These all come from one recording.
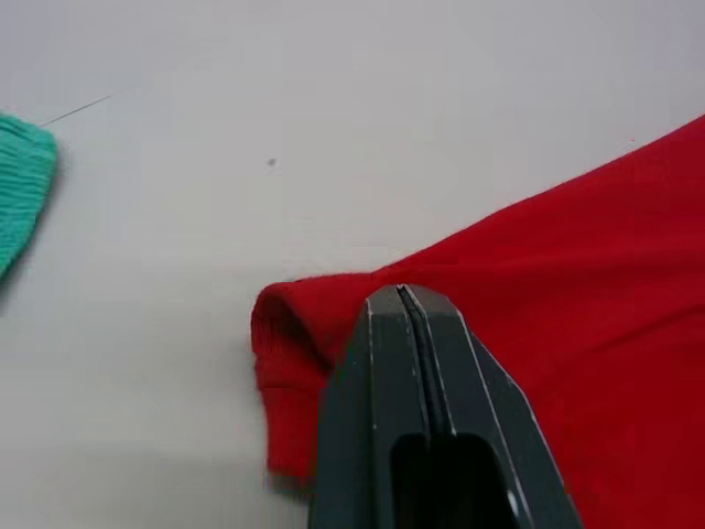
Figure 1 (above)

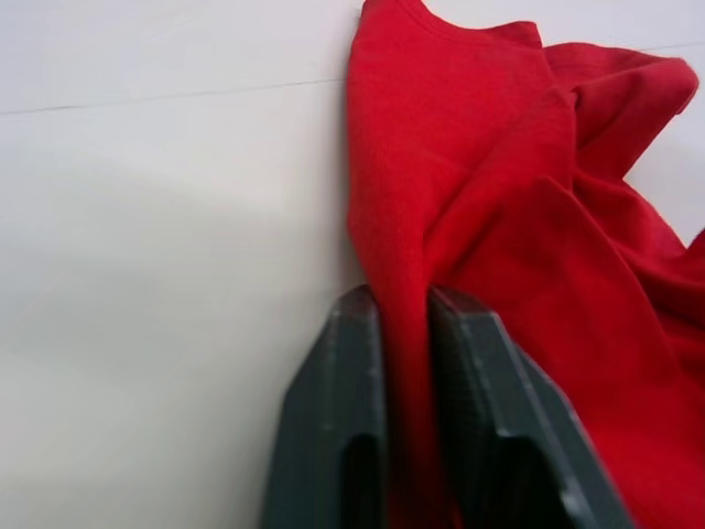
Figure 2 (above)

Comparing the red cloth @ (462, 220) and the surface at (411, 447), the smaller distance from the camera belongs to the surface at (411, 447).
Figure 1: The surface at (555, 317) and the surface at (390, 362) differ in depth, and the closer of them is the surface at (390, 362).
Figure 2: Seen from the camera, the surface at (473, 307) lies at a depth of 7.3 cm.
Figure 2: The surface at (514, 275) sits 10.5 cm from the camera.
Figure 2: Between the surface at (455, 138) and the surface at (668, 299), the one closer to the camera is the surface at (668, 299).
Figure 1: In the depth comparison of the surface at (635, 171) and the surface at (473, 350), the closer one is the surface at (473, 350).
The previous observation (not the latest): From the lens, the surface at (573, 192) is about 13.8 cm away.
